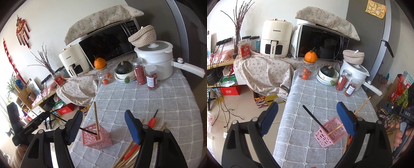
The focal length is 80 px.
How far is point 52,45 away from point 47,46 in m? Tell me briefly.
roughly 0.093m
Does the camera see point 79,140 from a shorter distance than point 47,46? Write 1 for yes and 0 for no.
1
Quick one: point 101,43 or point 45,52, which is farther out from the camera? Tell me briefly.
Point 45,52 is more distant.
